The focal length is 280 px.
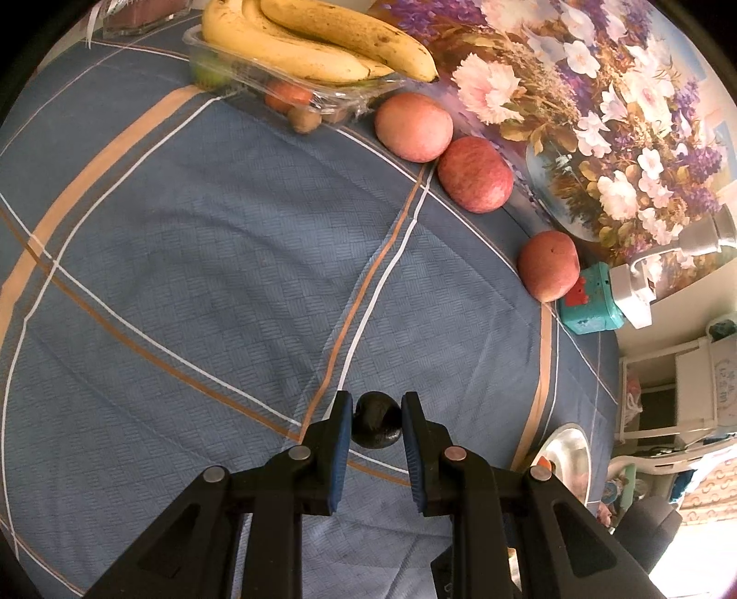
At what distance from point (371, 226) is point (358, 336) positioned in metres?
0.082

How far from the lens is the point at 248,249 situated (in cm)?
15.3

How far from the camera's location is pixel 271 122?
0.176 metres

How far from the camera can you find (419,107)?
0.625 ft

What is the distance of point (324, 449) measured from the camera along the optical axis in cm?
7.7

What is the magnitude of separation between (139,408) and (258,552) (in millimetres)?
119

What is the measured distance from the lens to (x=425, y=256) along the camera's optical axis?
216mm

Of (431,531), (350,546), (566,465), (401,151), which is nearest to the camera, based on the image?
(350,546)

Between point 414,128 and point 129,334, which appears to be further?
point 414,128

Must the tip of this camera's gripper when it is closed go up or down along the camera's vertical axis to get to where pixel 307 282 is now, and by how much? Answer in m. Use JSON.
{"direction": "up", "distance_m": 0.059}

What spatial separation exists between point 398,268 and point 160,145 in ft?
0.678

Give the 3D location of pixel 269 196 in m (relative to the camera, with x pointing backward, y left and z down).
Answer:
(-0.165, 0.068, -0.084)

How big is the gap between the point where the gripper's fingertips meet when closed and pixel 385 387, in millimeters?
50

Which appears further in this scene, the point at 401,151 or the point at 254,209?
the point at 401,151

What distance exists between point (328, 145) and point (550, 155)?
0.244 m

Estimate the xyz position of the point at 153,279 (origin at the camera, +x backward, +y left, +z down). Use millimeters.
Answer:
(-122, 122, -24)

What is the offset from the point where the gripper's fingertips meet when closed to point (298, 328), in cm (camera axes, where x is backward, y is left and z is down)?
(-2.9, 4.3, -3.1)

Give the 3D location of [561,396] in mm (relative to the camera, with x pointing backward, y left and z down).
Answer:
(-279, -228, 88)

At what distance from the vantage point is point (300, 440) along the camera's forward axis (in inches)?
5.70

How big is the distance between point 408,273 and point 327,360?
0.293 ft

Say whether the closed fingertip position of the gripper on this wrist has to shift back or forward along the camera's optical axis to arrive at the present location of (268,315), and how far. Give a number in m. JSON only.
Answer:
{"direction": "forward", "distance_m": 0.022}

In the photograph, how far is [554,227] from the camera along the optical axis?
30.5cm

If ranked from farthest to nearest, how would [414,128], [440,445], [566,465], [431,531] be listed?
[566,465]
[414,128]
[431,531]
[440,445]

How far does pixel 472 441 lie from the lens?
0.205 metres

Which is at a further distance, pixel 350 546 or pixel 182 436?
pixel 350 546

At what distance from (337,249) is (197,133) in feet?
0.482

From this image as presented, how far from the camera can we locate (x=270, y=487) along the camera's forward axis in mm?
59
